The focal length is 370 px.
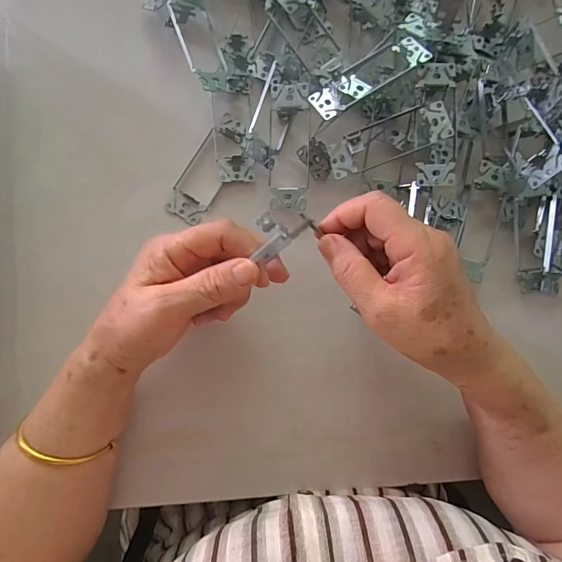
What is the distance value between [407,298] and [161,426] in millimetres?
236

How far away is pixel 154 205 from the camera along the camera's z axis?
1.093 ft

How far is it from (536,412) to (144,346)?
26.3cm

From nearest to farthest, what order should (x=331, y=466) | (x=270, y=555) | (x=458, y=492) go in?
(x=270, y=555) → (x=331, y=466) → (x=458, y=492)

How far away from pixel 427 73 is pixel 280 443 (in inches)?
13.68

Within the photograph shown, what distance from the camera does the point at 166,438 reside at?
1.067ft

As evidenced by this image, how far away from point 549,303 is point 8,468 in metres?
0.464

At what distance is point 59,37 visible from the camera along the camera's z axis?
33.1cm

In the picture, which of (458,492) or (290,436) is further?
(458,492)

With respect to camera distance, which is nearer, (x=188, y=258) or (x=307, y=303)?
(x=188, y=258)

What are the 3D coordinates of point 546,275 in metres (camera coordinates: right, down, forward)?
(0.244, -0.005, 0.344)

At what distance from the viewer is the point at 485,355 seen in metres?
0.234

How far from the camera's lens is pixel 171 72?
0.336m

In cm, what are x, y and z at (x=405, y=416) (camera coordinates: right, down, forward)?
(11.3, 12.3, 33.9)

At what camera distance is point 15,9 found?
1.090 ft

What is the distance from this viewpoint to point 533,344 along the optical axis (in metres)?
0.352

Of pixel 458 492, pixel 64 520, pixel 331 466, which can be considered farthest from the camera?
pixel 458 492

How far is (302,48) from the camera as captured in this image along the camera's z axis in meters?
0.352

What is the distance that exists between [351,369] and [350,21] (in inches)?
12.91

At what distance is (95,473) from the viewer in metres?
0.274

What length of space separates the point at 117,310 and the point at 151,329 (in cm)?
2.8

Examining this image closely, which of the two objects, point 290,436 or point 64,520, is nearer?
point 64,520

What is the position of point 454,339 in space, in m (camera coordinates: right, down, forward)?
(0.106, 0.036, 0.228)
